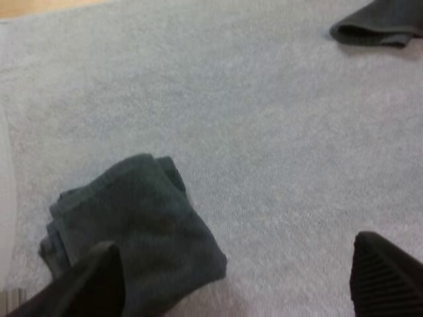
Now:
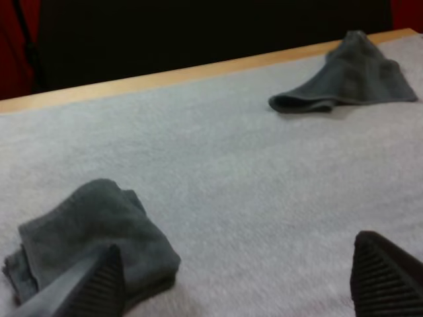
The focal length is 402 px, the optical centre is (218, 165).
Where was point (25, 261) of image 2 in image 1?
[62, 247]
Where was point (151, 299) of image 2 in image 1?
[194, 290]
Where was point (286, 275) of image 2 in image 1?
[334, 273]
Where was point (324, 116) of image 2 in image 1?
[394, 54]
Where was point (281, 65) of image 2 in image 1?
out of view
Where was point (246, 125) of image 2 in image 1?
[299, 60]
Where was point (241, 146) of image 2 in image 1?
[291, 93]
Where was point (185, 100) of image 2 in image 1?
[224, 12]
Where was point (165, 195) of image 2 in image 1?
[204, 157]
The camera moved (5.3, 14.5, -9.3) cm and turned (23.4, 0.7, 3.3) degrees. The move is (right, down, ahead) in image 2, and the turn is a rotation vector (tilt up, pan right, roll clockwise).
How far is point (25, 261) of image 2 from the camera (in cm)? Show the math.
In image 1: (62, 247)
Lens distortion: small
Without the rotation = (62, 247) rotated by (-23.4, -0.7, -3.3) degrees = (36, 459)
Disparity in y = 459 - 261 = 198 px
Pixels from centre = 459 - 165 = 294 px
Depth = (focal length * move down - pixels from centre * move ahead) / disparity = (402 * 14.5 - 294 * (-9.3)) / 198 = (5829 - (-2734.2)) / 198 = 8563.2 / 198 = 43.2 cm
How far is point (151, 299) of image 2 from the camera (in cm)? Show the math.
In image 1: (194, 290)
Lens distortion: small
Without the rotation = (194, 290) rotated by (-23.4, -0.7, -3.3) degrees = (197, 512)
Disparity in y = 512 - 299 = 213 px
Pixels from centre = 512 - 165 = 347 px
Depth = (focal length * move down - pixels from centre * move ahead) / disparity = (402 * 14.5 - 347 * (-9.3)) / 213 = (5829 - (-3227.1)) / 213 = 9056.1 / 213 = 42.5 cm
